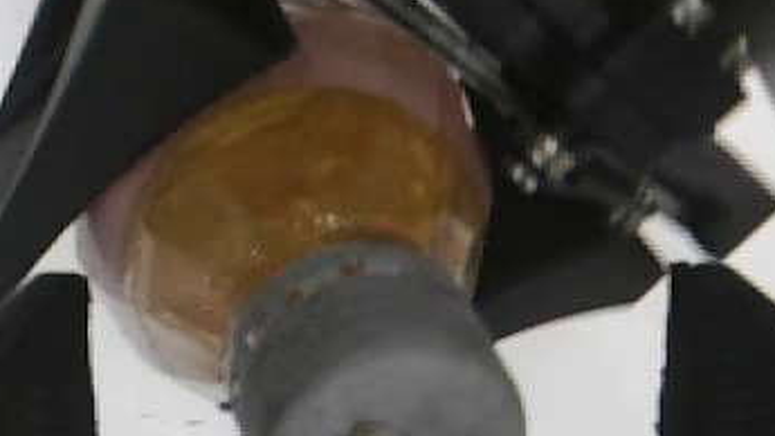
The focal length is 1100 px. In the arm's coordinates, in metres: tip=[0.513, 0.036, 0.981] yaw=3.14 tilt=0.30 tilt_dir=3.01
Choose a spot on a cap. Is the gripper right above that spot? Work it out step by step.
Cap: pixel (376, 434)
Spot straight below the gripper: (388, 358)
Gap right in the picture ≈ -0.005 m
Gap up in the picture ≈ 0.001 m
Picture right, in the arm's axes = (cos(yaw), sin(yaw)) = (cos(3.14), sin(3.14)) = (-1.000, 0.002)
Picture up, in the arm's axes = (-sin(yaw), cos(yaw)) = (-0.002, -1.000)
Move = gap right × picture right + gap up × picture up = -0.005 × (-1.000, 0.002) + 0.001 × (-0.002, -1.000) = (0.005, -0.001) m
New position = tip + move = (0.513, 0.036) + (0.005, -0.001) = (0.518, 0.035) m
Length of the move = √(0.005² + (-0.001)²) = 0.005 m
Lined up (within 0.02 m)? 0.005 < 0.02, so yes
